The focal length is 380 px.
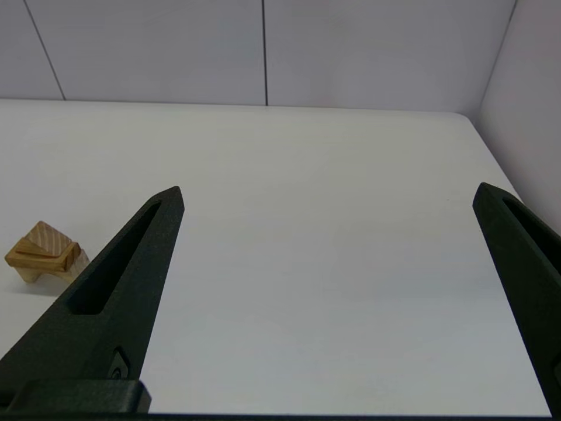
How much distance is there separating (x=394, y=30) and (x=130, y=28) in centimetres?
44.1

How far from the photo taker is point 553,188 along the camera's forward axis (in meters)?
0.47

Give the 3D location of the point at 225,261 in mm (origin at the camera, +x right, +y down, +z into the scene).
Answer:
(-59, 55, 409)

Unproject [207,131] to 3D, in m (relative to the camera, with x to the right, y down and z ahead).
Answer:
(-0.123, -0.134, 0.647)

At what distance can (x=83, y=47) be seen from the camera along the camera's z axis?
0.67 metres

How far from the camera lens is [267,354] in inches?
12.73

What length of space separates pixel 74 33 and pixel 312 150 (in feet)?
1.51

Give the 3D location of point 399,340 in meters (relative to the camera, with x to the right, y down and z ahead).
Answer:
(0.105, 0.115, 0.329)

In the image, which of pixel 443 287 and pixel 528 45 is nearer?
pixel 443 287

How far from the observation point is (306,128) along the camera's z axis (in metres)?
0.65

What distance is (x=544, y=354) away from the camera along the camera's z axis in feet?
0.28

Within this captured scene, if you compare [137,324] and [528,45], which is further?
[528,45]

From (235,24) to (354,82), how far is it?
22.6cm

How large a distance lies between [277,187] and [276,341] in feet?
0.77

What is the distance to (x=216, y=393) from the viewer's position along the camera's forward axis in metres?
0.30

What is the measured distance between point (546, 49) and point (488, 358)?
430 mm

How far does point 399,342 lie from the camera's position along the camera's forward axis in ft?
1.07

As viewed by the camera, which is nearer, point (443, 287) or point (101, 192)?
point (443, 287)

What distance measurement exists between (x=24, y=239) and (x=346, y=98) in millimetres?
540

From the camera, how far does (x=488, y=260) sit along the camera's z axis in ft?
1.31

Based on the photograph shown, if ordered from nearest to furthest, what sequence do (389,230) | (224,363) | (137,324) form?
(137,324) < (224,363) < (389,230)

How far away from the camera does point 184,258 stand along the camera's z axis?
1.363ft

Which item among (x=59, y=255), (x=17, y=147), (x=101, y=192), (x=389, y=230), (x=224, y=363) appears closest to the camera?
(x=224, y=363)
